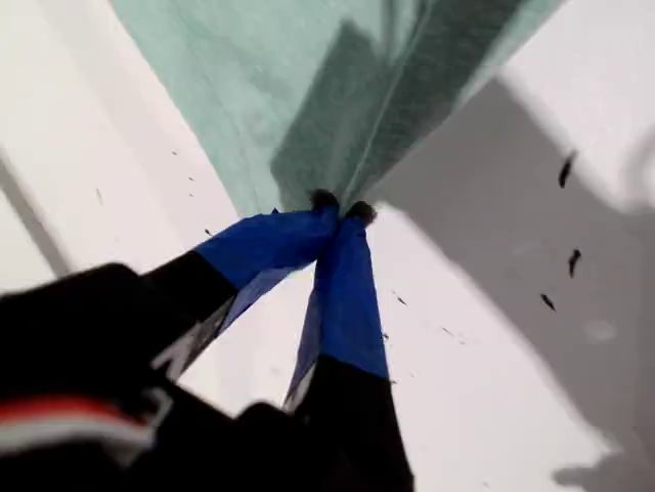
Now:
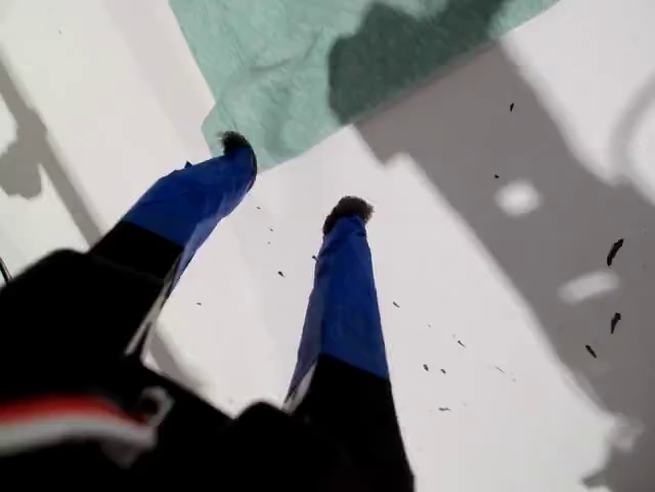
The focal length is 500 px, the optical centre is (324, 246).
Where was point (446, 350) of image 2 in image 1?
[391, 313]
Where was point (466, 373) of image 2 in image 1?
[414, 340]
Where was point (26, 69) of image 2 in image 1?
out of view
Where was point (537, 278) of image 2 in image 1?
[483, 218]
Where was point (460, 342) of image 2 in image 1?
[404, 304]
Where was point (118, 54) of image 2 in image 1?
out of view
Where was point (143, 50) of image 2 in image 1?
out of view
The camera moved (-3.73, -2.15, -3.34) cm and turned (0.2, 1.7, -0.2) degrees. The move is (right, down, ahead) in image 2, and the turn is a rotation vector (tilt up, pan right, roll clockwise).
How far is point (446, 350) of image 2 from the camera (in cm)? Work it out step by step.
Same point in image 1: (391, 313)
Lens distortion: small
Corrected for the turn = (391, 313) rotated by (-0.2, -1.7, 0.2) degrees = (376, 315)
Disparity in x = 376 - 446 = -70 px
Pixels from centre = 376 - 324 = 52 px
Depth = (focal length * move right - pixels from centre * move ahead) / disparity = (500 * (-3.73) - 52 * (-3.34)) / (-70) = (-1865 - (-173.68)) / (-70) = -1691.32 / (-70) = 24.2 cm
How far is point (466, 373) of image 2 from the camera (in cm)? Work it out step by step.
Same point in image 1: (414, 340)
Lens distortion: small
Corrected for the turn = (414, 340) rotated by (-0.2, -1.7, 0.2) degrees = (398, 342)
Disparity in x = 398 - 466 = -68 px
Pixels from centre = 398 - 324 = 74 px
Depth = (focal length * move right - pixels from centre * move ahead) / disparity = (500 * (-3.73) - 74 * (-3.34)) / (-68) = (-1865 - (-247.16)) / (-68) = -1617.84 / (-68) = 23.8 cm
